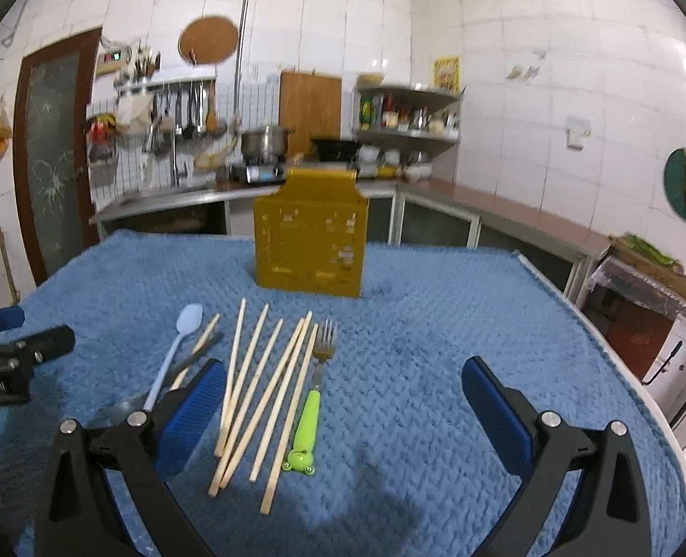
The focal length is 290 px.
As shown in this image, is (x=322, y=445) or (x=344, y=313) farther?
(x=344, y=313)

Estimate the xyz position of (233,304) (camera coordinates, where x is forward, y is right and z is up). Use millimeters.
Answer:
(366, -148, -35)

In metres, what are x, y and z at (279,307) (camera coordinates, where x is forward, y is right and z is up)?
(0.370, -0.084, -0.039)

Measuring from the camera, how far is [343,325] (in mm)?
344

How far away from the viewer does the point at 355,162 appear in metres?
1.433

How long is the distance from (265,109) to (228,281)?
59.31 inches

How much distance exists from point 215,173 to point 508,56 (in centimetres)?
194.8

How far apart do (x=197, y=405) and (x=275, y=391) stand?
179mm

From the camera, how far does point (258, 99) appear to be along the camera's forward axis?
142.5 cm

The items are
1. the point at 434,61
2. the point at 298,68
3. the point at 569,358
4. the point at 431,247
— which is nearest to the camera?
the point at 569,358

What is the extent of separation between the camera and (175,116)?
3.922ft

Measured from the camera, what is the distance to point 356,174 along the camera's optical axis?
4.652 feet

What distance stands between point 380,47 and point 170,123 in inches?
62.84

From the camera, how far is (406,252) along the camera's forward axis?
572 mm

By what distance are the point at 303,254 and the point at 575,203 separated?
151.4 centimetres

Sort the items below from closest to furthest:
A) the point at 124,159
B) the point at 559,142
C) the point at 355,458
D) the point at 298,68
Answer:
the point at 355,458
the point at 559,142
the point at 124,159
the point at 298,68

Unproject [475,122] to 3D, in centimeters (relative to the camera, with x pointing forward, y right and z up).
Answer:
(150.9, 86.7, 101.7)

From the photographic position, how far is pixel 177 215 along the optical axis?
1.072 metres

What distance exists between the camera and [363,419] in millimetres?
224

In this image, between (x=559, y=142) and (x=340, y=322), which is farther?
(x=559, y=142)

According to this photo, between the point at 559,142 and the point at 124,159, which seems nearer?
the point at 559,142

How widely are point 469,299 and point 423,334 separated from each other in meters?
0.135

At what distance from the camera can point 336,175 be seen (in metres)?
0.407
